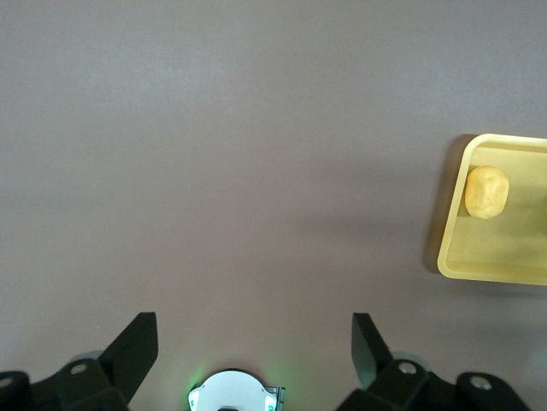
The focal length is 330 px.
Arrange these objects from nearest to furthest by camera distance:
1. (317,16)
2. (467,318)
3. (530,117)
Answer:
1. (317,16)
2. (530,117)
3. (467,318)

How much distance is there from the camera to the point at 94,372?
0.344ft

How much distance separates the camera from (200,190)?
23.15 inches

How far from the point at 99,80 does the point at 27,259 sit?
1.217 feet

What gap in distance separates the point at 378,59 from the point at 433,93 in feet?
0.355

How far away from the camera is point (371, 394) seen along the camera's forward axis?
0.287 ft

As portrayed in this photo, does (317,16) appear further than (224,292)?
No

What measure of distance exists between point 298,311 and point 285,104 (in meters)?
0.388

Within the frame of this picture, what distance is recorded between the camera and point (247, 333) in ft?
2.184

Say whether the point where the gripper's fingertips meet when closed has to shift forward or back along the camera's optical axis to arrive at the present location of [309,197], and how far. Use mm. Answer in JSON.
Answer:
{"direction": "forward", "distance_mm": 424}

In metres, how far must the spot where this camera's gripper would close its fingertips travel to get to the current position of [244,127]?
0.443

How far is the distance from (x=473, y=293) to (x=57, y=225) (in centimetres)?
79.7

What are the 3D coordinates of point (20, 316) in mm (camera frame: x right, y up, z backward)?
(-518, -217, -664)

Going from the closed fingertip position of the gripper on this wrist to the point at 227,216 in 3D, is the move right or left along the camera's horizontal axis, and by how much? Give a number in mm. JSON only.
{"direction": "left", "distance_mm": 77}

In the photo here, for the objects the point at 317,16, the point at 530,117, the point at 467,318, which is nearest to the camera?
the point at 317,16

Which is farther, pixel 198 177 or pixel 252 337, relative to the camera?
pixel 252 337

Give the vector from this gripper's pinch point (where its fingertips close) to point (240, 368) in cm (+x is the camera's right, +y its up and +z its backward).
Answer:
(-6.4, -27.1, -52.5)

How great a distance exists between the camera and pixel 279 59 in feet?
1.732

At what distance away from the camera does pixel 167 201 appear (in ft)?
1.950

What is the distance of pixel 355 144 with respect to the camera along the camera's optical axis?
1.844 feet

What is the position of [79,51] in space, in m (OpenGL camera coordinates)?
(-0.317, 0.253, -0.528)

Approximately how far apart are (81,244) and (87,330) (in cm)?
19.0

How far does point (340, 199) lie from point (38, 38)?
1.827 ft

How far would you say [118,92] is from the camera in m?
0.545

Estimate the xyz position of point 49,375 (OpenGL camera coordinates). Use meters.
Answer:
(-0.485, -0.355, -0.702)

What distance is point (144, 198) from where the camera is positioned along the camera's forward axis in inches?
23.38
